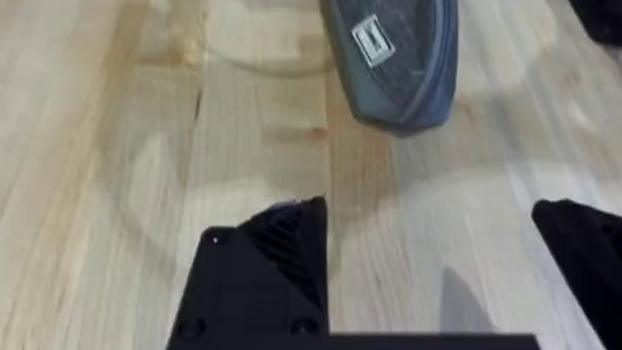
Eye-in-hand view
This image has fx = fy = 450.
Operator: Work out whether the spot at x=404, y=107 or the spot at x=72, y=196 is the more distant one.
Robot: The spot at x=404, y=107
Operator: Let me know the depth of the spot at x=115, y=111. A rough figure will do. Don't use digits.
Robot: Thirty centimetres
Operator: How much distance lies between the spot at x=404, y=107 and the spot at x=313, y=147, point to point? A rough figure will do. Don't use digits.
Robot: Seven centimetres
Operator: I need to know if the spot at x=311, y=46 is closer than 25 centimetres to the camera.
Robot: No
